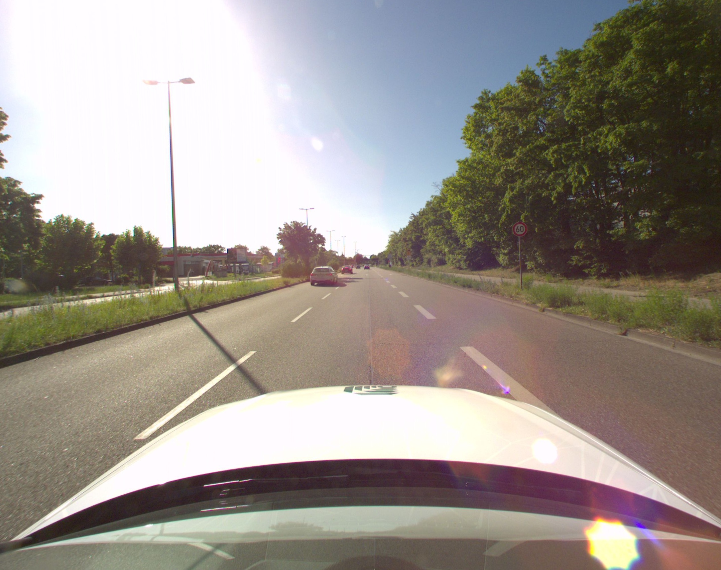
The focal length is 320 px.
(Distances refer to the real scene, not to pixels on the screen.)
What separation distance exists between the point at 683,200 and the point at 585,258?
13.1 feet

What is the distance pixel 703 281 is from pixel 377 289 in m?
14.4

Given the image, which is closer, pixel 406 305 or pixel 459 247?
pixel 406 305

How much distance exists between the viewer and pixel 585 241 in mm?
14144

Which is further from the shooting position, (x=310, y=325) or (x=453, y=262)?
(x=453, y=262)

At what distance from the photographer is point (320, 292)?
19325 millimetres

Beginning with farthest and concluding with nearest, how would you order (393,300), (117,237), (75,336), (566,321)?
1. (117,237)
2. (393,300)
3. (566,321)
4. (75,336)

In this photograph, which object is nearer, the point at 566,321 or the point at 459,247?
the point at 566,321

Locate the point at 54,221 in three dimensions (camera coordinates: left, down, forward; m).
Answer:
(33.42, -6.93, 35.62)

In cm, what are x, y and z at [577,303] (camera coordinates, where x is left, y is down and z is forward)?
(-608, 49, 902)

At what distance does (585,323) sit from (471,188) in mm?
14822

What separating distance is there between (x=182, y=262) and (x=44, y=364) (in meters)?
76.0

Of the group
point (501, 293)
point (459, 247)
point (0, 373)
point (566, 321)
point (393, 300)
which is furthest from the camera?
point (459, 247)

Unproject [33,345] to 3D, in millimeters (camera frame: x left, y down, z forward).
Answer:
(5946, 1076, 6097)

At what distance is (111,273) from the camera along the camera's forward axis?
169 feet

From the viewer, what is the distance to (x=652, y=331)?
19.8 ft

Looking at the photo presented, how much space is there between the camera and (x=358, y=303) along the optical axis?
13.1 m

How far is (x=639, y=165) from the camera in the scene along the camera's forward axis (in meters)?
10.9

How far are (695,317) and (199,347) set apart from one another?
868 cm

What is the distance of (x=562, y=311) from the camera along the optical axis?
28.2 ft

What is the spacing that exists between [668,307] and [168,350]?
31.1 feet

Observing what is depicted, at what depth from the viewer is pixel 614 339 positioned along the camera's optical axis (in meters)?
6.13

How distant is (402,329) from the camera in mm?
7522
